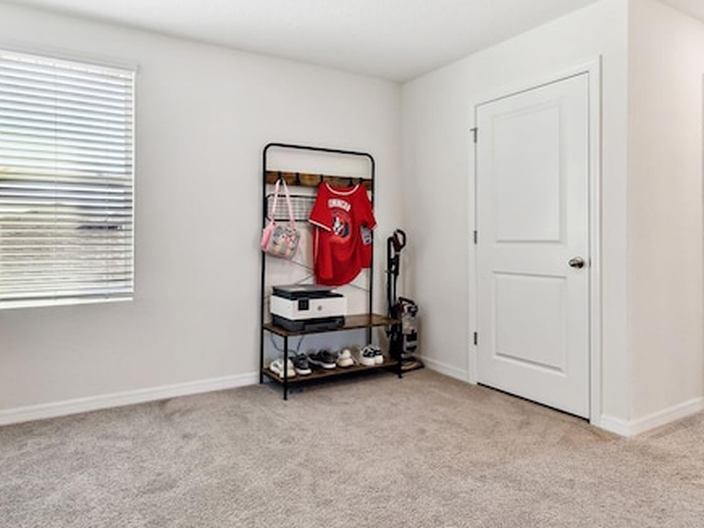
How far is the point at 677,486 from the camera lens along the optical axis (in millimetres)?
2327

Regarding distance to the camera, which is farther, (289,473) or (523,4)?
(523,4)

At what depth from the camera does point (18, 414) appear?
2781 millimetres

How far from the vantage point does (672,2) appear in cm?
296

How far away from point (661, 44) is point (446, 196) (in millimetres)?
1626

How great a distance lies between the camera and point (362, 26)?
3.15m

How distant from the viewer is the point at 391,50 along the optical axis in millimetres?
3592

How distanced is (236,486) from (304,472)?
1.05ft

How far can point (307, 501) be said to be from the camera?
2.08 m

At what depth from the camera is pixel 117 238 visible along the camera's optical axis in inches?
121

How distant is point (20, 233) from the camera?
276cm

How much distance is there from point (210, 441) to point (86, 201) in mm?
1634

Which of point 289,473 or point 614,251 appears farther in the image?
point 614,251

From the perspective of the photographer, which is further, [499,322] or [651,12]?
[499,322]

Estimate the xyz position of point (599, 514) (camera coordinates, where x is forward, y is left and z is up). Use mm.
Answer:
(2074, -950, -965)

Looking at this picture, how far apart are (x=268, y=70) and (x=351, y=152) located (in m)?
0.93

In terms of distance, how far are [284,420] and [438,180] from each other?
2209 mm

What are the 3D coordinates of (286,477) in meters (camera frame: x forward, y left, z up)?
(2.28, 0.30, -0.95)

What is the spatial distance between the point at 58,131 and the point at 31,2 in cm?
74

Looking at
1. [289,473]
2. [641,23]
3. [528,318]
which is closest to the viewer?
[289,473]

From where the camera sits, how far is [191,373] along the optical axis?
3381 millimetres

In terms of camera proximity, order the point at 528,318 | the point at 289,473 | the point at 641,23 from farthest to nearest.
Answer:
the point at 528,318, the point at 641,23, the point at 289,473

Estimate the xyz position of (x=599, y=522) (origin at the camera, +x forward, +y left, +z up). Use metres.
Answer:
(2.02, -0.92, -0.97)
